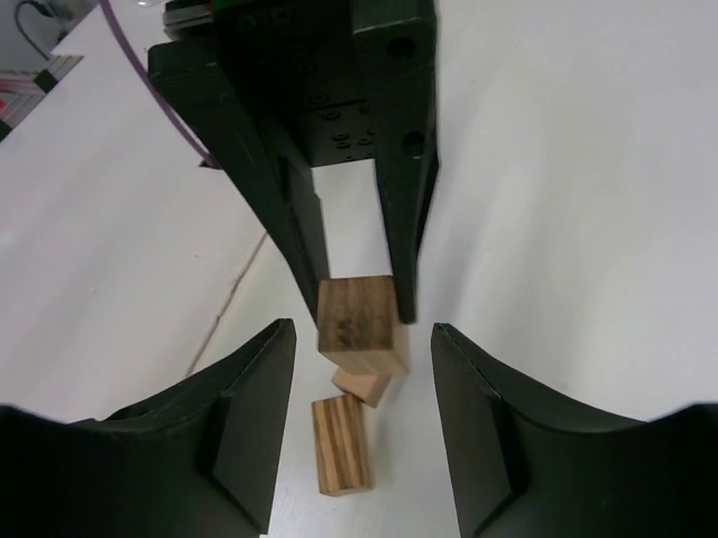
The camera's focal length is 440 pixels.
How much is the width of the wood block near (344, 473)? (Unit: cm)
3.4

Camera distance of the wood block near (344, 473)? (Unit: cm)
27.6

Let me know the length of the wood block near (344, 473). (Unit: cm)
5.9

